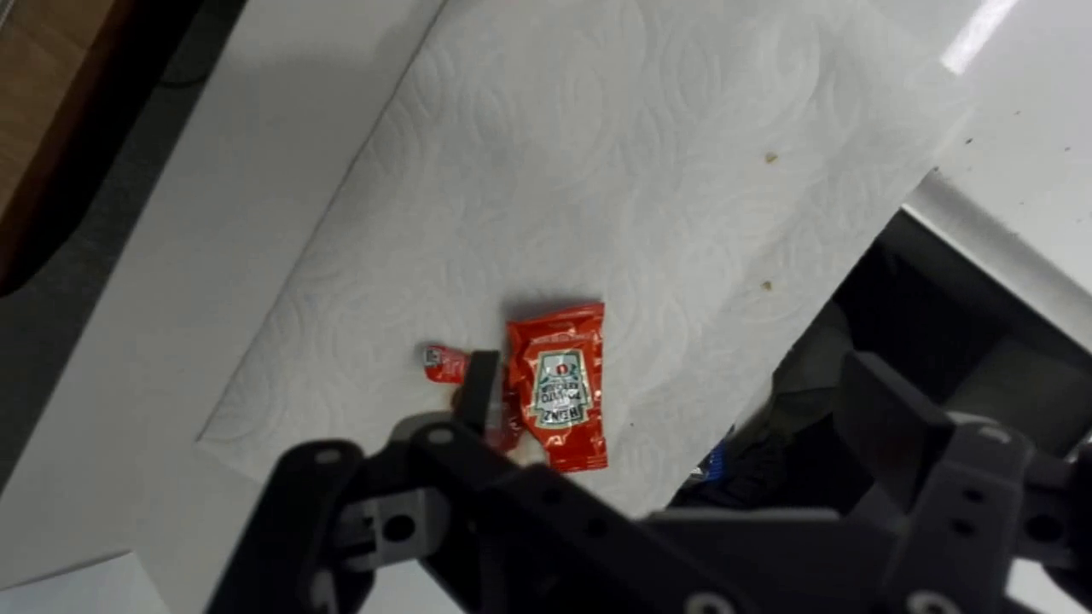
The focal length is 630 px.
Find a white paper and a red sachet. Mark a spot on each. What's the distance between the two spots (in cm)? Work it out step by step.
White paper: at (107, 587), depth ≈ 26.8 cm
Red sachet: at (555, 363), depth ≈ 24.8 cm
Gap across the image ≈ 21.5 cm
Depth gap = 26.8 − 24.8 = 2.0 cm
Total distance = √(gap across the image² + depth gap²) = √(21.5² + 2.0²) = 21.6 cm
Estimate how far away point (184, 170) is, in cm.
22.6
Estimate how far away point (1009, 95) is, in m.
0.233
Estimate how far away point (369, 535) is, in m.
0.111
